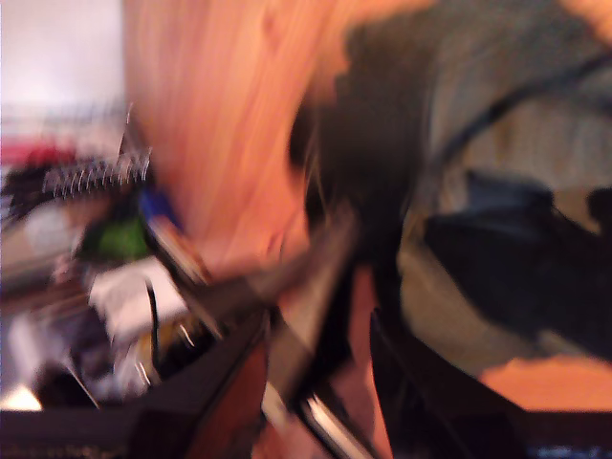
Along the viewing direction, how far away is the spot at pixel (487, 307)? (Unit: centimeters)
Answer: 20.9 centimeters.
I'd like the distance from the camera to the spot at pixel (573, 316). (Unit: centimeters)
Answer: 17.2 centimeters.
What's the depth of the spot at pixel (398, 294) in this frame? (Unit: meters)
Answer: 0.261 meters.
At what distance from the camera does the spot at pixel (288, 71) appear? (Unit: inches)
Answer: 11.8 inches.
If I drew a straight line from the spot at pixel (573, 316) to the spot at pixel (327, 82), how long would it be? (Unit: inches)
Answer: 7.1 inches.
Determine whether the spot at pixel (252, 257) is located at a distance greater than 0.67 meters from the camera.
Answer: No.
